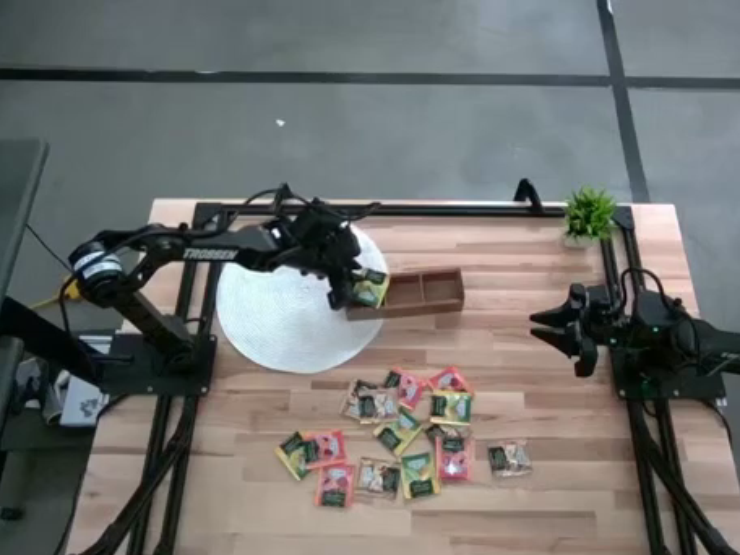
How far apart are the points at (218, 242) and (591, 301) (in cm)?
59.4
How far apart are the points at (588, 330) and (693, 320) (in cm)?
17.4
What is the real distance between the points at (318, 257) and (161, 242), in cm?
29.8
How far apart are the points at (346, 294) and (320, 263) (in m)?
0.074
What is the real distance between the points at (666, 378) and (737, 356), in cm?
12.8
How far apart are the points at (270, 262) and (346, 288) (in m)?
0.160
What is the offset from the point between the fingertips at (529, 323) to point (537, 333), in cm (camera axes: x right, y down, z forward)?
0.9, 1.6, -2.0
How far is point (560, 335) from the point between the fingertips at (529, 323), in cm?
5.8
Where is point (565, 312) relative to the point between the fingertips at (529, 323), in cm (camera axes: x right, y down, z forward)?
6.4, -2.0, 0.3
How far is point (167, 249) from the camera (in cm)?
70.6
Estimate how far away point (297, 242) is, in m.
0.878
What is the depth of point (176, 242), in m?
0.720
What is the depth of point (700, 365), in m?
0.914
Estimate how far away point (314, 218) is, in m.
0.874
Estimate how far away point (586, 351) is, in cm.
81.3
